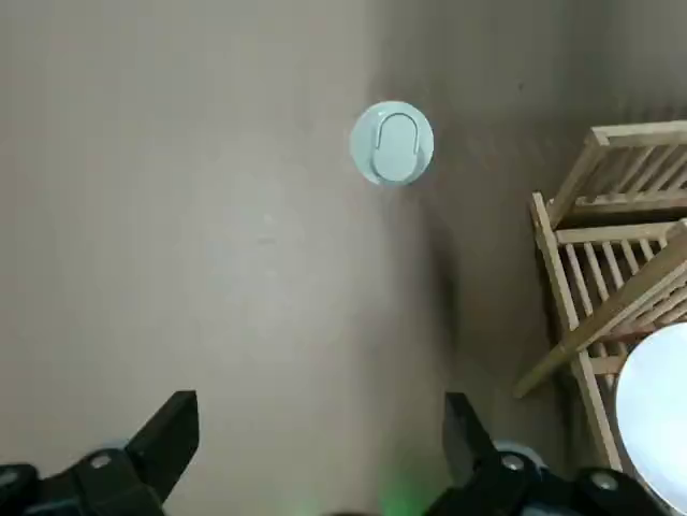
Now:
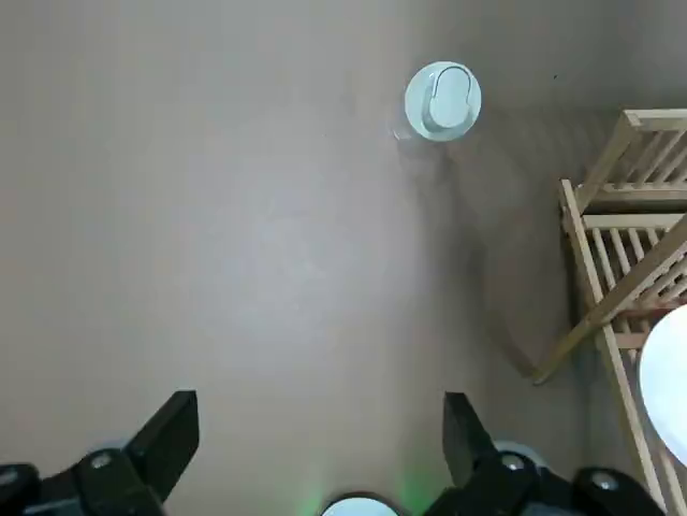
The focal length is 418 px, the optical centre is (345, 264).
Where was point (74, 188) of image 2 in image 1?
[19, 229]
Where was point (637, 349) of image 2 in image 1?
[614, 374]
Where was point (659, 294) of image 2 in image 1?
[638, 317]
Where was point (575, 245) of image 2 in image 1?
[548, 262]
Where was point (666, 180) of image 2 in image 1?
[639, 190]
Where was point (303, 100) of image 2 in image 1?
[256, 124]
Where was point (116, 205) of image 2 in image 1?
[67, 244]
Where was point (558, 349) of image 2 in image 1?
[536, 370]
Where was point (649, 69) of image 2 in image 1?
[618, 74]
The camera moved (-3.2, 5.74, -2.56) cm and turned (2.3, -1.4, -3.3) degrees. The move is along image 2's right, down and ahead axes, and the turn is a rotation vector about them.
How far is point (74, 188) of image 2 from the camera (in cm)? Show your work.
In image 1: (19, 229)
Lens distortion: small
Corrected for the turn = (19, 229) rotated by (-2.3, 1.4, 3.3) degrees = (38, 228)
Disparity in y = 228 − 188 = 40 px
Pixels from centre = 228 − 264 = -36 px
Depth = (focal length × move down − pixels from centre × move ahead) / disparity = (418 × 5.74 − (-36) × (-2.56)) / 40 = (2399.32 − 92.16) / 40 = 2307.16 / 40 = 57.7 cm
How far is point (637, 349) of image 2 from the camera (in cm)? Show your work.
In image 1: (614, 374)
Lens distortion: small
Corrected for the turn = (614, 374) rotated by (-2.3, 1.4, 3.3) degrees = (625, 410)
Disparity in y = 410 − 349 = 61 px
Pixels from centre = 410 − 264 = 146 px
Depth = (focal length × move down − pixels from centre × move ahead) / disparity = (418 × 5.74 − 146 × (-2.56)) / 61 = (2399.32 − (-373.76)) / 61 = 2773.08 / 61 = 45.5 cm
